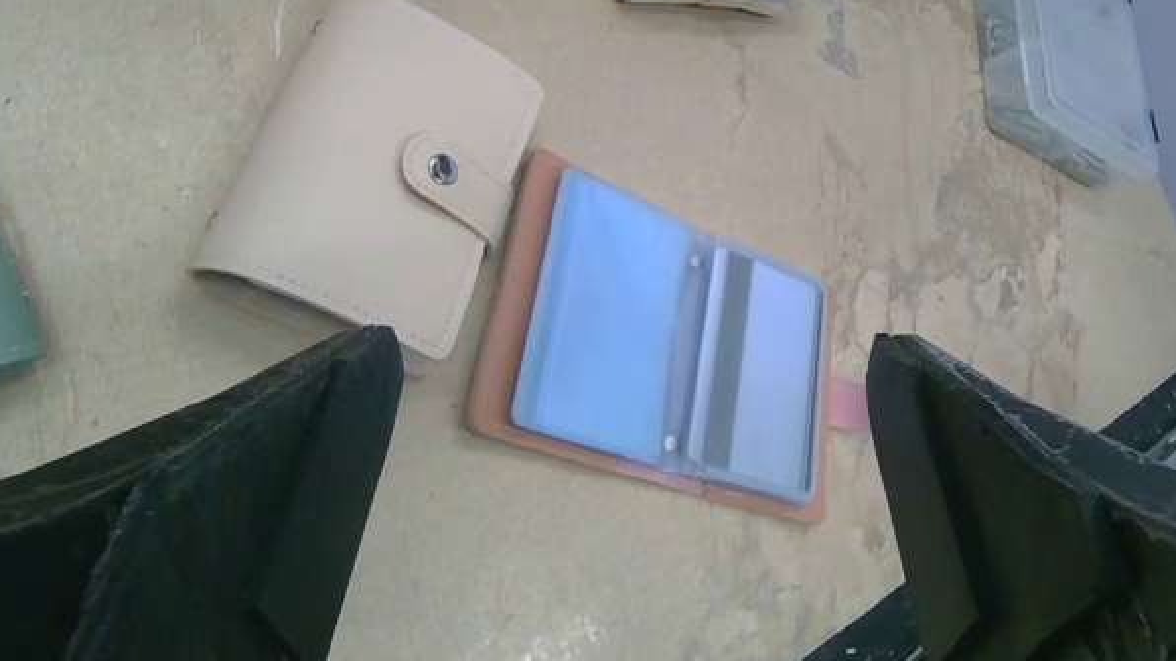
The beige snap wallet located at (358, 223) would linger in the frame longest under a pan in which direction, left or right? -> left
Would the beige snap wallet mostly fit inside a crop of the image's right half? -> no
